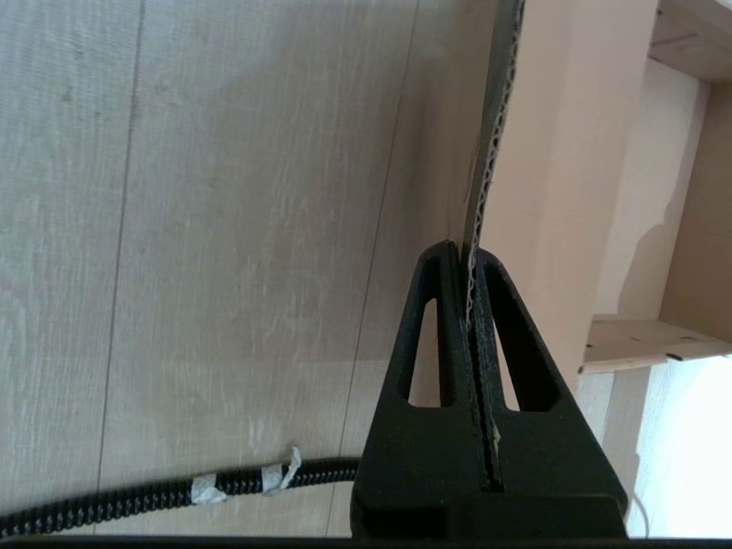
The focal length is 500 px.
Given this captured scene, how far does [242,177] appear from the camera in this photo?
0.41 metres

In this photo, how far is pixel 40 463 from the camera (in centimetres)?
39.5

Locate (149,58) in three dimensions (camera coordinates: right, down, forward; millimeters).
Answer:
(-151, -153, 365)

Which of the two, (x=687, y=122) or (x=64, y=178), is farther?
(x=687, y=122)

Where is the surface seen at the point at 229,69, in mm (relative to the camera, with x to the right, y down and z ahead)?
(-102, -155, 385)

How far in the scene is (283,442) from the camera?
468mm

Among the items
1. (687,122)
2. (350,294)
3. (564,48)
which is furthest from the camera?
(687,122)

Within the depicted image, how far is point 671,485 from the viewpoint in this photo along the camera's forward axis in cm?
78.0

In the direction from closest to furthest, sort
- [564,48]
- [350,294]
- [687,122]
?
[564,48]
[350,294]
[687,122]

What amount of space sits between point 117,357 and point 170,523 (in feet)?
0.52

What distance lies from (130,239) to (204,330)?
0.09 m

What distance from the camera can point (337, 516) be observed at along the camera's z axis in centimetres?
50.9

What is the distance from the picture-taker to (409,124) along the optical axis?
456 mm

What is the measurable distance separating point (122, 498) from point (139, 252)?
19.9 centimetres

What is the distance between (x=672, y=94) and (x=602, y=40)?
0.31 m

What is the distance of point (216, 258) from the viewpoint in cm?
41.3

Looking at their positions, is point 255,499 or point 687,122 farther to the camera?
point 687,122

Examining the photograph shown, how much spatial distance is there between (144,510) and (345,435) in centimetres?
18.1

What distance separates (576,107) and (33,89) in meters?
0.37

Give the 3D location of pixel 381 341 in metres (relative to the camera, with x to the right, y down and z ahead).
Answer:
(0.016, 0.065, 0.486)

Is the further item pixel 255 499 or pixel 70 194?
pixel 255 499

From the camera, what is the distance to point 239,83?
0.39 meters

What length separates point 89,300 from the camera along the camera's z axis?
385 millimetres
